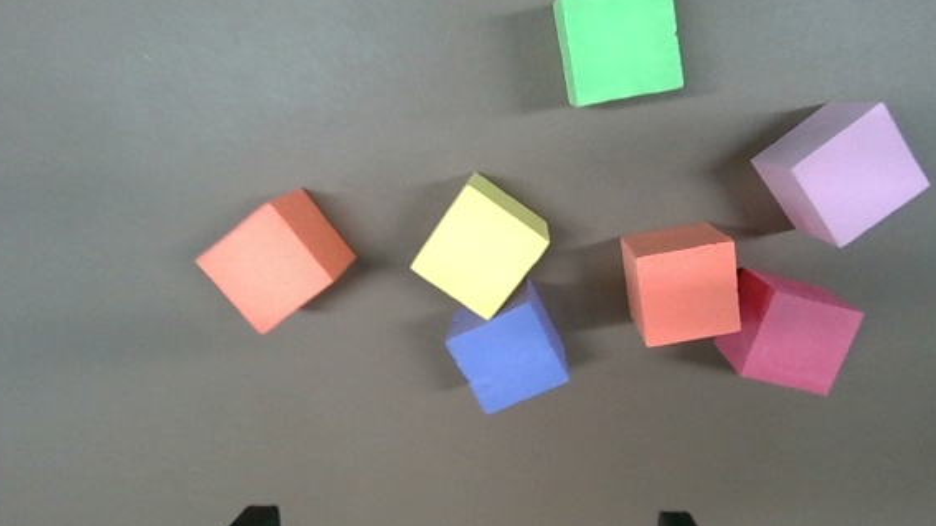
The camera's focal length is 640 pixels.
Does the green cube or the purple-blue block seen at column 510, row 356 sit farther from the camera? The purple-blue block.
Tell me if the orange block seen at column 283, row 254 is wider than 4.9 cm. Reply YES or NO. YES.
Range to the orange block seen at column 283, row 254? 38.4 cm.
